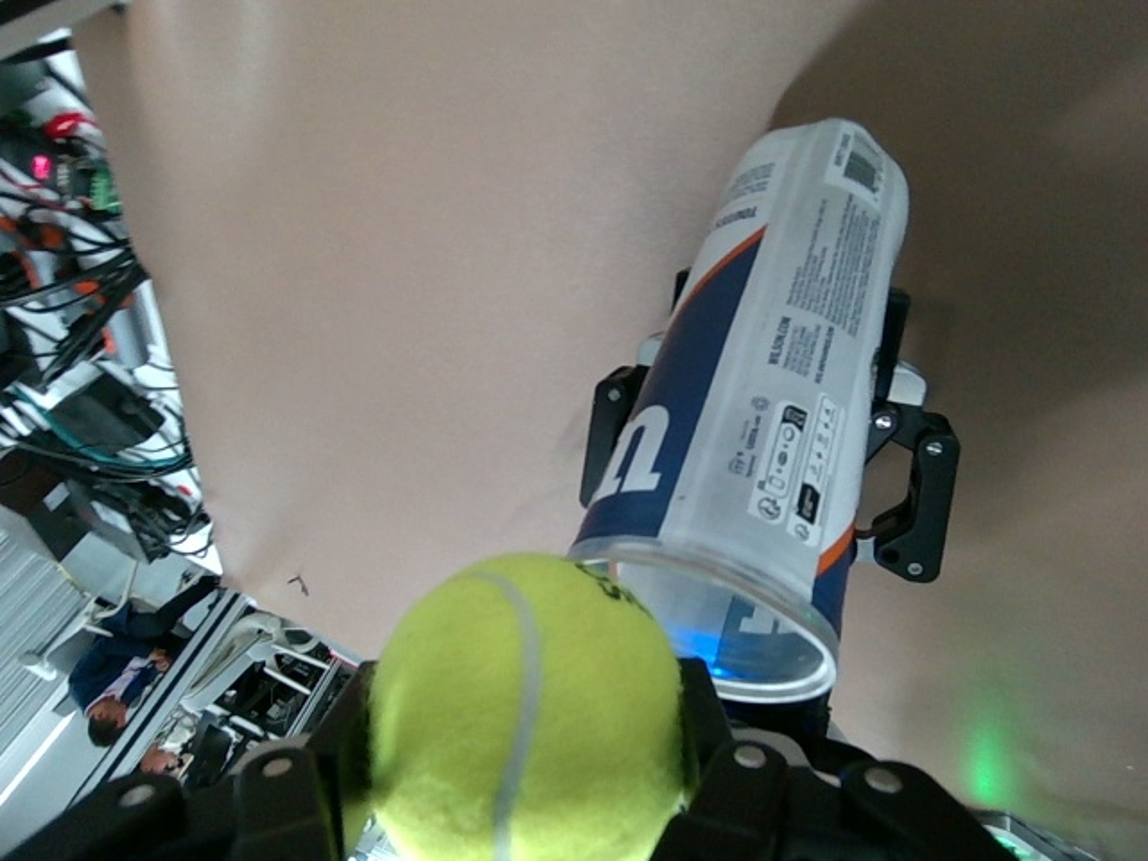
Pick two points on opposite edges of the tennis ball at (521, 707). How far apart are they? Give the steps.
Real size ≈ 5.6 cm
Edges: (370, 707), (678, 707)
Size in pixels = 678 − 370 = 308 px
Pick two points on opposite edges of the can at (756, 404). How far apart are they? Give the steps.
Real size ≈ 6.7 cm
Edges: (642, 387), (869, 422)
Size in pixels = √((869 − 642)² + (422 − 387)²) = 230 px
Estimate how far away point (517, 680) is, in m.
0.113
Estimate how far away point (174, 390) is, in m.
0.718
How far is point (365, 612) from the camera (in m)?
1.048
